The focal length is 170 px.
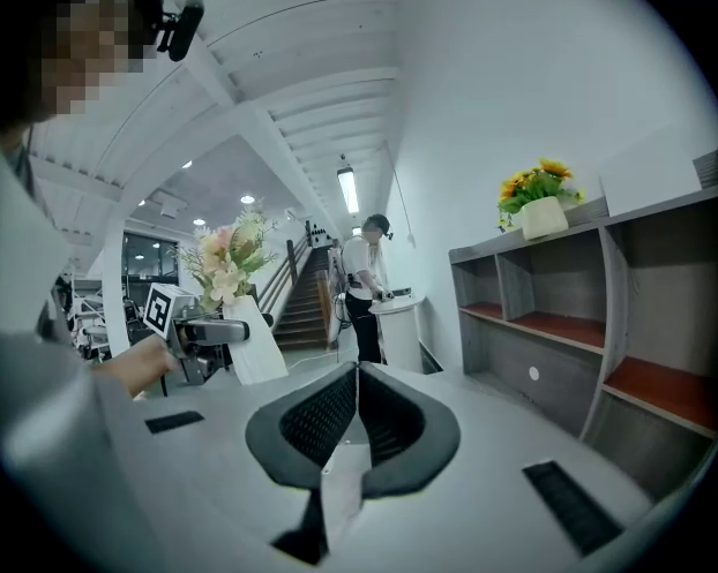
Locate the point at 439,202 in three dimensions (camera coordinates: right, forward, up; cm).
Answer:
(49.5, 95.2, 51.7)

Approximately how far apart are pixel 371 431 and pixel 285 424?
60 mm

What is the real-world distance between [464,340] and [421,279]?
3.238ft

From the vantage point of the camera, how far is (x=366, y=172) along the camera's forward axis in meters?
2.278

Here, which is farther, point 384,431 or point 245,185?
point 245,185

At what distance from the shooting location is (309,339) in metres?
2.893

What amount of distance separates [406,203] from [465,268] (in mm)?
1161

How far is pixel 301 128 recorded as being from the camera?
1306 millimetres

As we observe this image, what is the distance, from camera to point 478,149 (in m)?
0.470

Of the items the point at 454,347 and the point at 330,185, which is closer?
the point at 454,347

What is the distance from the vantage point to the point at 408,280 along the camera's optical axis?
2.163m

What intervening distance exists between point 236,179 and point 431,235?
9.587 ft

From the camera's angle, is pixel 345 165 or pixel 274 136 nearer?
pixel 274 136

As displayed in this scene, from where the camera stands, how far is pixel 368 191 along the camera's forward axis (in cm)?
285.7

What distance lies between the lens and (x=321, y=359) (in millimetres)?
2409

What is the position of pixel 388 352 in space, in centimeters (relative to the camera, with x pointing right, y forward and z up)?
(23.9, 136.8, -53.8)

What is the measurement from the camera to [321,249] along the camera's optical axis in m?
3.913

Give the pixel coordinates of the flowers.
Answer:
(226,256)
